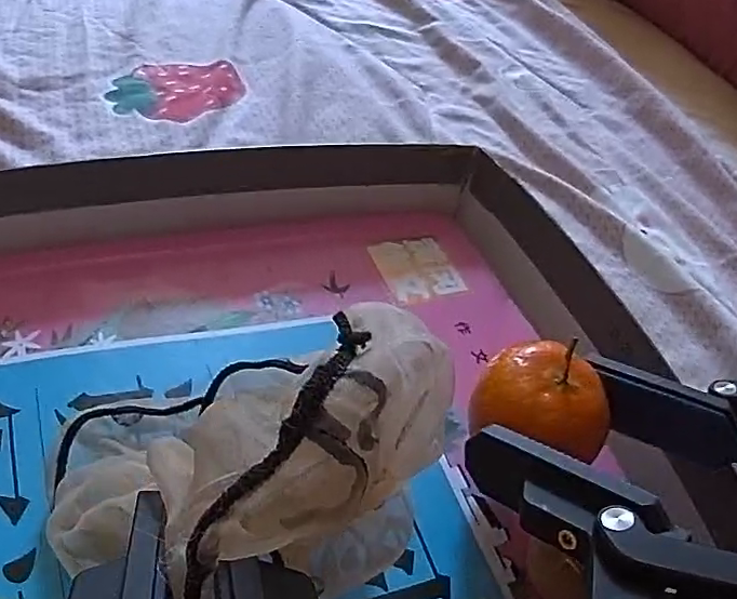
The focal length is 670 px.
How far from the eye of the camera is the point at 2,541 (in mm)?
136

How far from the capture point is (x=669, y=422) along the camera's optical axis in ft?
0.56

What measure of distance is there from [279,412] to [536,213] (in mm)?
166

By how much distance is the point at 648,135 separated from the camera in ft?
1.36

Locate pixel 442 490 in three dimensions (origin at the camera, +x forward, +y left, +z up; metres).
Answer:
(0.184, -0.023, -0.053)

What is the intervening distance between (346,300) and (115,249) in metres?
0.08

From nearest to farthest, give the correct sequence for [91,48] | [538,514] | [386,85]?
[538,514] → [91,48] → [386,85]

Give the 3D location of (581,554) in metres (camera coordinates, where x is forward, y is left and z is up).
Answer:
(0.132, -0.049, -0.053)

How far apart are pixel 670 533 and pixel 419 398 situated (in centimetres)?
6.3

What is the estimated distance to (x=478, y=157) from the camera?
27.3 centimetres

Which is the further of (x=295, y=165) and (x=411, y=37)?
(x=411, y=37)

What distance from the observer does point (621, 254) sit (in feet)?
0.99

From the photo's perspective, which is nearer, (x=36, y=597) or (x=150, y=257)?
(x=36, y=597)

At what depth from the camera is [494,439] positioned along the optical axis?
157mm

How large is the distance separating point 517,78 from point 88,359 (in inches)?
13.07

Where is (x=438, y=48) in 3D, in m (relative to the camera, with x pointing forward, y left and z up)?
(0.414, -0.052, 0.162)

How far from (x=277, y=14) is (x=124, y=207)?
231 mm

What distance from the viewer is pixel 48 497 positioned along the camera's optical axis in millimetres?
148

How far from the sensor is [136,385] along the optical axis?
0.592 ft

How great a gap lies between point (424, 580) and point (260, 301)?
0.342ft

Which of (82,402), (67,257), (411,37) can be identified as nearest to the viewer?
(82,402)

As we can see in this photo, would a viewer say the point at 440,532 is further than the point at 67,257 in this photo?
No

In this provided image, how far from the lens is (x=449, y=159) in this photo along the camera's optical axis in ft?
0.89
